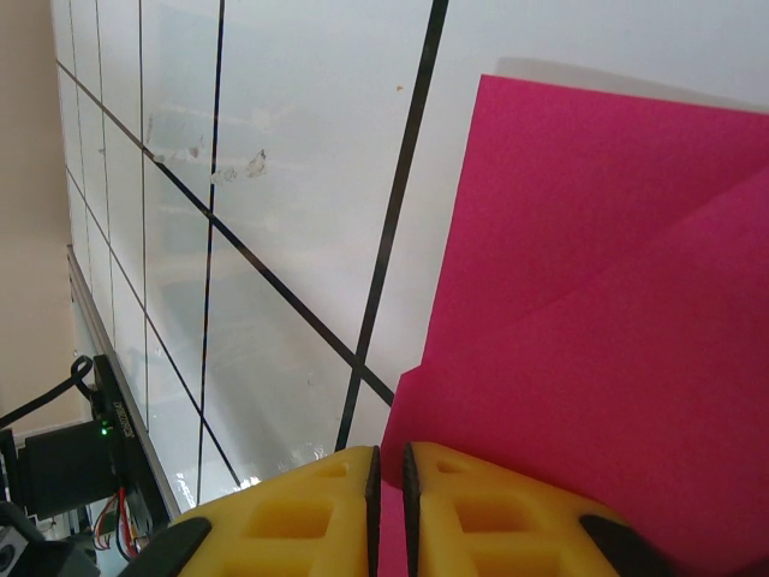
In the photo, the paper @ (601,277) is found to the right of the gripper.
